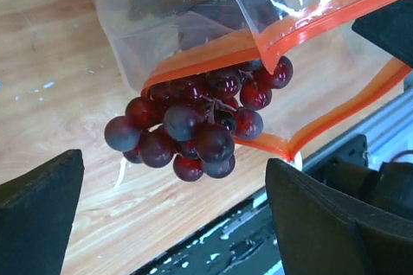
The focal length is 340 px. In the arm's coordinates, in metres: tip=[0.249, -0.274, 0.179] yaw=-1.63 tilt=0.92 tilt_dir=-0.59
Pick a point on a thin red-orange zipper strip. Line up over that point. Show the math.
Thin red-orange zipper strip: pixel (342, 4)
Spot straight below the gripper: (131, 144)
Offset right in the picture ≈ 0.025 m
Offset up in the picture ≈ 0.062 m
Picture right, in the arm's axes = (cos(yaw), sin(yaw)) = (cos(-1.63), sin(-1.63)) = (-0.059, -0.998)
Picture up, in the arm's axes = (-sin(yaw), cos(yaw)) = (0.998, -0.059)
Move = offset right × picture right + offset up × picture up = 0.025 × (-0.059, -0.998) + 0.062 × (0.998, -0.059) = (0.060, -0.029) m
New position = tip + move = (0.249, -0.274) + (0.060, -0.029) = (0.309, -0.303) m
Distance to move = √(0.060² + (-0.029)²) = 0.067 m
Lined up before moving (within 0.02 m)? 0.067 ≥ 0.02, so no
